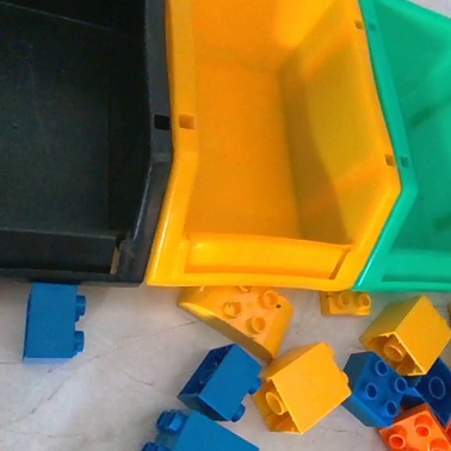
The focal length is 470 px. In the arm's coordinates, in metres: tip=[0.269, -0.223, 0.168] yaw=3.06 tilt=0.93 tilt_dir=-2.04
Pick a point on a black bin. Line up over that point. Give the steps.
Black bin: pixel (6, 100)
Going straight down, the gripper lands at: (82, 429)
Error right in the picture ~ -0.057 m
Error up in the picture ~ 0.162 m
Picture right, in the arm's axes = (cos(yaw), sin(yaw)) = (cos(3.06), sin(3.06)) = (-0.997, 0.082)
Picture up, in the arm's axes = (-sin(yaw), cos(yaw)) = (-0.082, -0.997)
Move = error right * picture right + error up * picture up = -0.057 * (-0.997, 0.082) + 0.162 * (-0.082, -0.997) = (0.044, -0.166) m
Target = tip + move = (0.269, -0.223) + (0.044, -0.166) = (0.313, -0.389) m
Distance to move = sqrt(0.044**2 + (-0.166)**2) = 0.172 m
Lined up already (within 0.02 m)? 0.172 >= 0.02, so no
